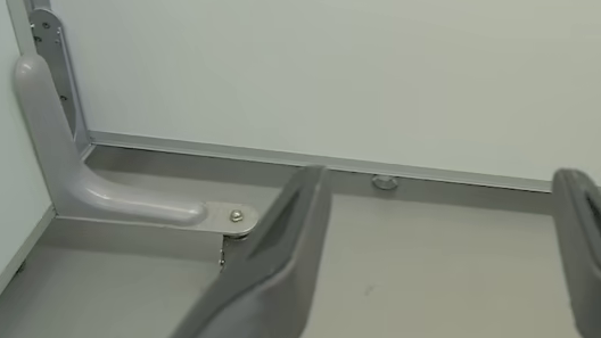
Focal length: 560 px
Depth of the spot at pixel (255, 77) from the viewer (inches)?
30.1 inches.

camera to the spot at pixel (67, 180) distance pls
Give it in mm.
689 millimetres.

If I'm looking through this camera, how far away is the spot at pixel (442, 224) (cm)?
77.3 centimetres.

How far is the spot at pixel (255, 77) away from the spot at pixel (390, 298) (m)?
0.333 metres.

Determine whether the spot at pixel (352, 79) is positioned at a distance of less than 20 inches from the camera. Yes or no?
No.

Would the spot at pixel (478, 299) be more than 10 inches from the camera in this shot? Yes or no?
Yes.

